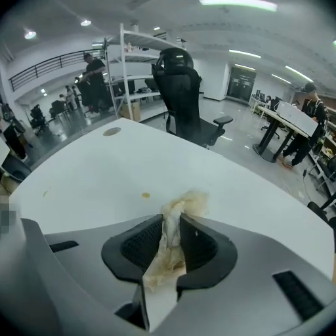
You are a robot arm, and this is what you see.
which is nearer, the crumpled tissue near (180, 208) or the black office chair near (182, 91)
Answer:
The crumpled tissue.
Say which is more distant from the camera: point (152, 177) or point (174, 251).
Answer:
Point (152, 177).
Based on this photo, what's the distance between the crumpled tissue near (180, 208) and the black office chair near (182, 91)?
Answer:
About 685 mm.
